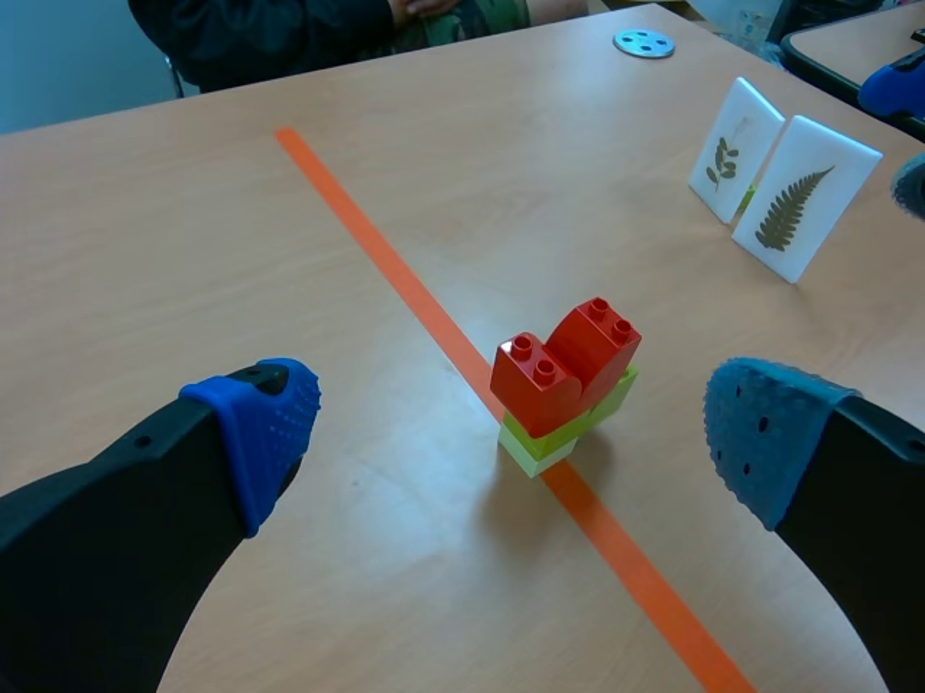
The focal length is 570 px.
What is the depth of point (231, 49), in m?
0.69
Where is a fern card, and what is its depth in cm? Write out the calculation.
Pixel: (798, 197)
Edge pixels: (757, 255), (839, 135)
Size in the image = sqrt((839 - 757)**2 + (255 - 135)**2) = 145 px
Real size ~ 10.0 cm
Depth = focal length * real size / size in the image = 570 * 10.0 / 145 = 39.3 cm
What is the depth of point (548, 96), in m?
0.56
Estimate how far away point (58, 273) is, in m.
0.38
